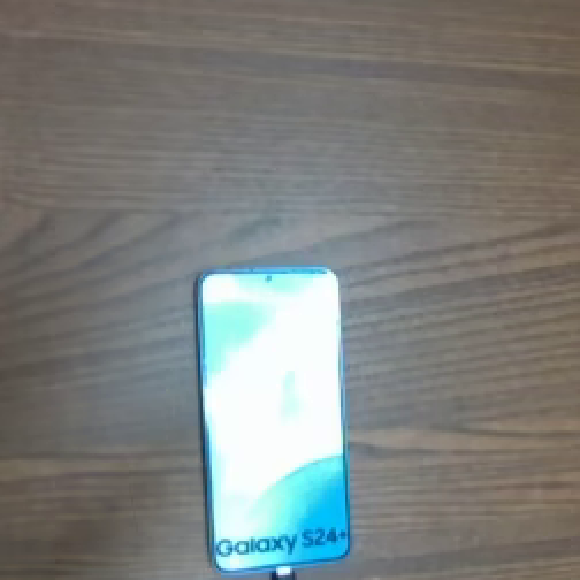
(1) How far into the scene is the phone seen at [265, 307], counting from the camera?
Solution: 39.9 centimetres
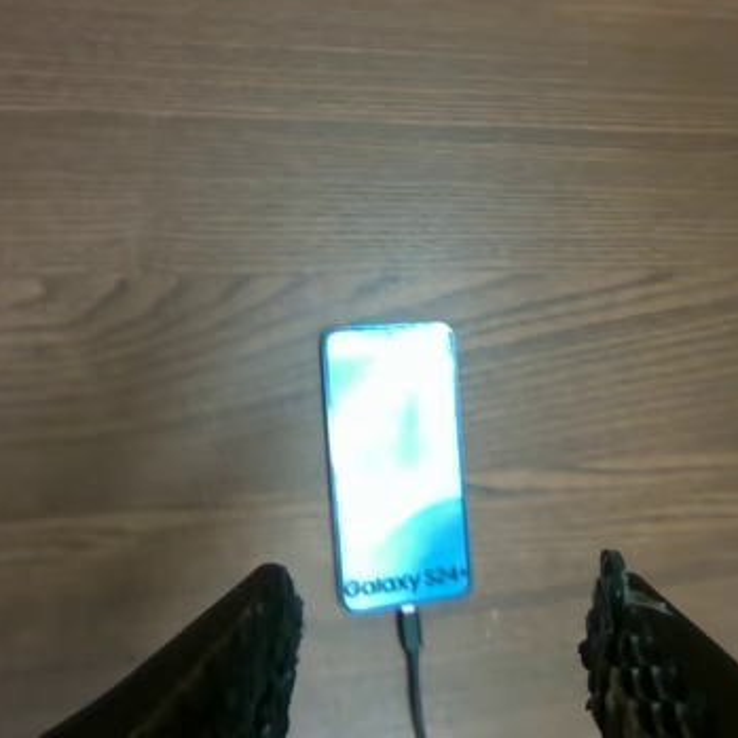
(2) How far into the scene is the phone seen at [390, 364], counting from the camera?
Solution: 39.2 centimetres
